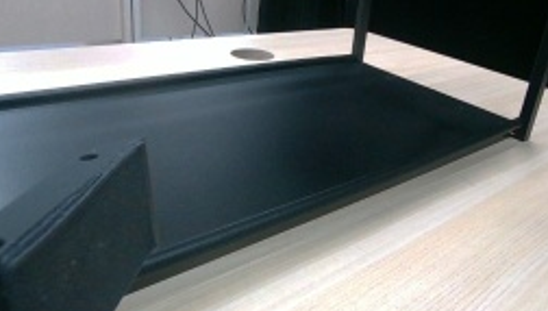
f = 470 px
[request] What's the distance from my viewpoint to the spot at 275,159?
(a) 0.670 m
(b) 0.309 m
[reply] b
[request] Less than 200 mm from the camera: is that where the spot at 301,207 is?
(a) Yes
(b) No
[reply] b
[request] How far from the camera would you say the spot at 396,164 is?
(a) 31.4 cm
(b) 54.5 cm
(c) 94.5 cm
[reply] a
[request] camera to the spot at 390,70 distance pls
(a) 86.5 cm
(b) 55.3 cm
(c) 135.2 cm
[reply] b
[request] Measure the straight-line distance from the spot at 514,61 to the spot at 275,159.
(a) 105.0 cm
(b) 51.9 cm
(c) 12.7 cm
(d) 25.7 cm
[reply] a
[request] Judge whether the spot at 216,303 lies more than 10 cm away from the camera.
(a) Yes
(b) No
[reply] a
